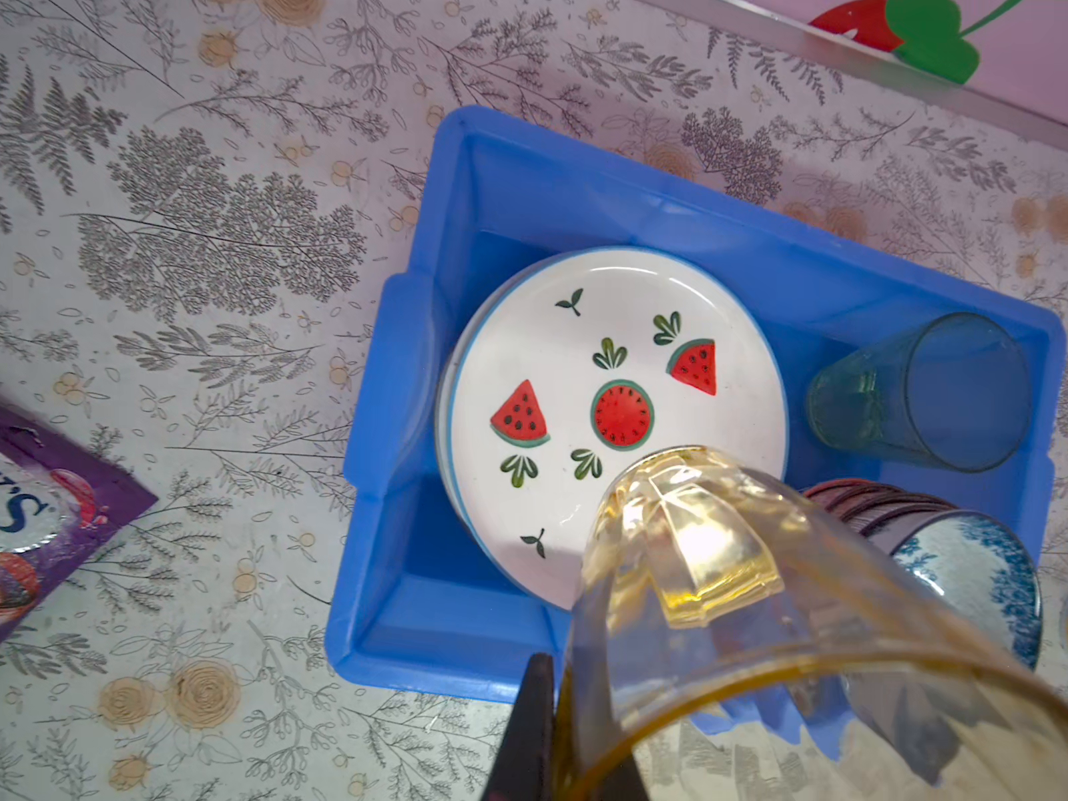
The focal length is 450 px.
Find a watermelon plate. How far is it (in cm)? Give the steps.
Pixel: (603, 374)
Edge pixels: (448, 500), (747, 311)
Span in the image = sqrt((747 - 448)^2 + (500 - 311)^2) = 354 px
True span ≈ 20.8 cm
Depth = focal length * true span / span in the image = 450 * 20.8 / 354 = 26.4 cm
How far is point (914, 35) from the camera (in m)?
0.354
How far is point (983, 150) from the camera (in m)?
0.370
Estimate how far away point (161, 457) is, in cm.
26.8
